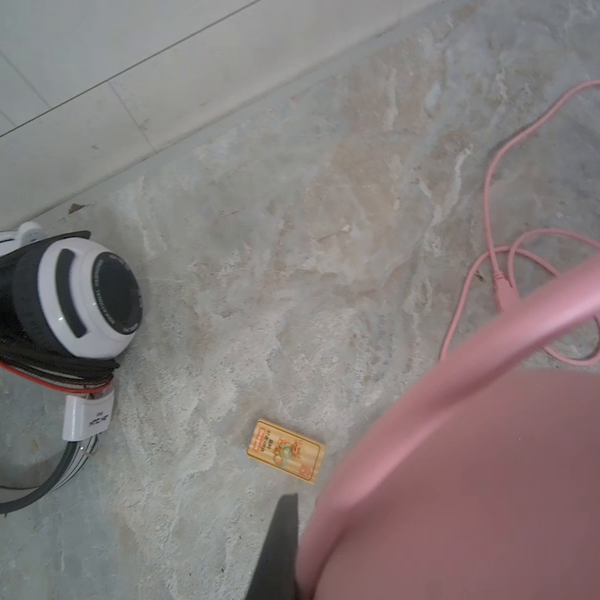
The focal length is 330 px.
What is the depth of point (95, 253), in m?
0.269
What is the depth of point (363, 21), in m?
0.394
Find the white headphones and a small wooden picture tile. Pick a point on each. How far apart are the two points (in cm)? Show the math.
White headphones: at (65, 296), depth ≈ 24.5 cm
Small wooden picture tile: at (285, 451), depth ≈ 27.0 cm
Offset across the image ≈ 19.6 cm
Depth offset = 27.0 - 24.5 = 2.5 cm
Straight-line distance = √(offset across the image² + depth offset²) = √(19.6² + 2.5²) = 19.8 cm
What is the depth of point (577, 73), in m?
0.343
